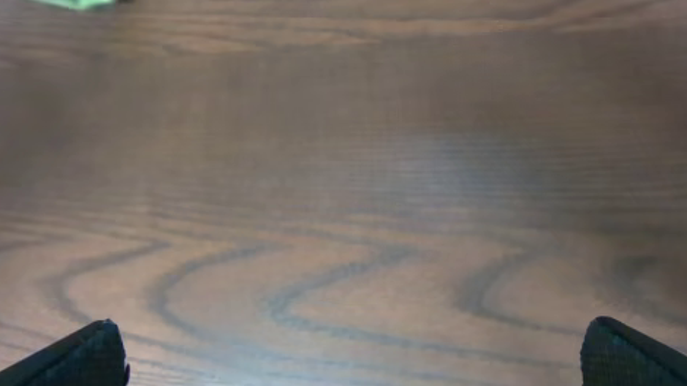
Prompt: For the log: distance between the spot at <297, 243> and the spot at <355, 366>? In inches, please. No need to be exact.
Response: 4 inches

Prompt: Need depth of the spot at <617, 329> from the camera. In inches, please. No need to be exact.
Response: 3 inches

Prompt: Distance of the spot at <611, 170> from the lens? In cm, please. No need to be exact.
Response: 33 centimetres

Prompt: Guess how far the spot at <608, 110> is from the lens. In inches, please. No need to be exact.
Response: 14 inches

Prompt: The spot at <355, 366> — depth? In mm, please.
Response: 322 millimetres

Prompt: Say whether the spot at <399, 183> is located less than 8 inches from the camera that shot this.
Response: no

